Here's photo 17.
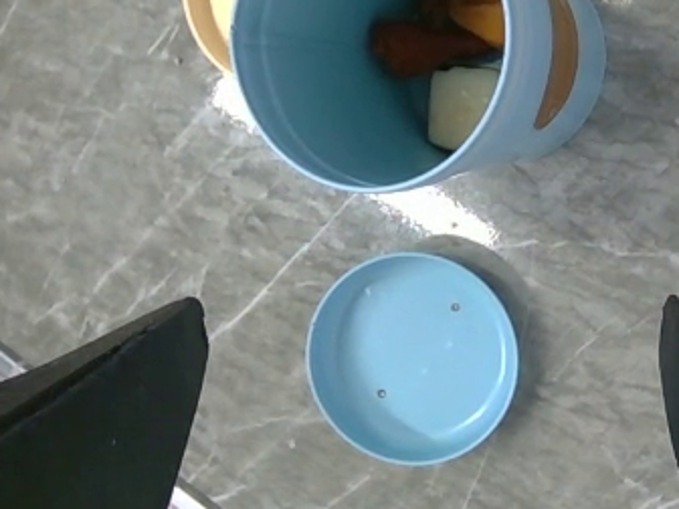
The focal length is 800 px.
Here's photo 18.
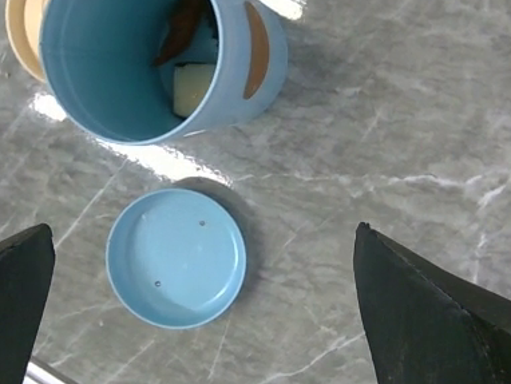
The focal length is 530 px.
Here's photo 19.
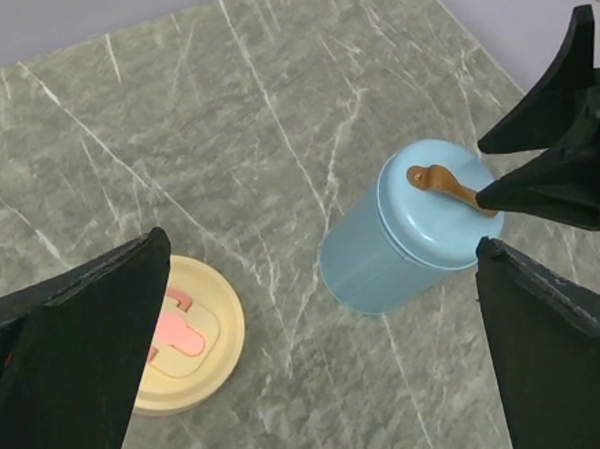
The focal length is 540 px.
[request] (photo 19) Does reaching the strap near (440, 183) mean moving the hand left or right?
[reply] right
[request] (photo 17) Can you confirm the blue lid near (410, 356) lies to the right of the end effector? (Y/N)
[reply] N
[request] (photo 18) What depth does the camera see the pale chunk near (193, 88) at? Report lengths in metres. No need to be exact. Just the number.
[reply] 0.40
